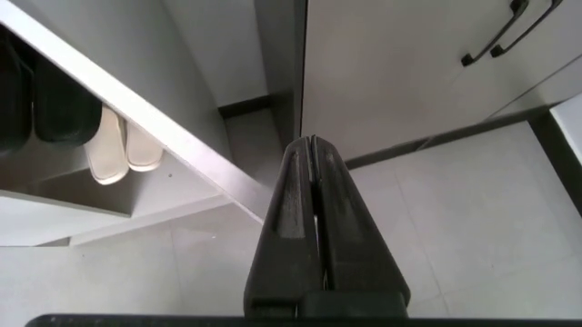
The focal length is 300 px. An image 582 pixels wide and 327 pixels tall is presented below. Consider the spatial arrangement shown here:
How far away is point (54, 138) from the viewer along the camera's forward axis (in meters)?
0.36

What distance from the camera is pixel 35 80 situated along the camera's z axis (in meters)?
0.37

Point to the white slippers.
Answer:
[119,144]

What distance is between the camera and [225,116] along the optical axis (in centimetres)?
107.3

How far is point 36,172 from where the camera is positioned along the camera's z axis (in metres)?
0.59

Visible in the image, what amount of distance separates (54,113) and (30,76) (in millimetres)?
65

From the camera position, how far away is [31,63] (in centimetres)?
37.2

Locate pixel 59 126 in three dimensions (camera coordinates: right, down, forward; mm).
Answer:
(-277, -44, 359)

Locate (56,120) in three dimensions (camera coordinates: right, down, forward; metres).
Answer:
(-0.281, -0.051, 0.360)

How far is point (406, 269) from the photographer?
3.127 feet

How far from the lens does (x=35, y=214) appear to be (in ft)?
1.93

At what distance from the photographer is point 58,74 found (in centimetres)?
37.0
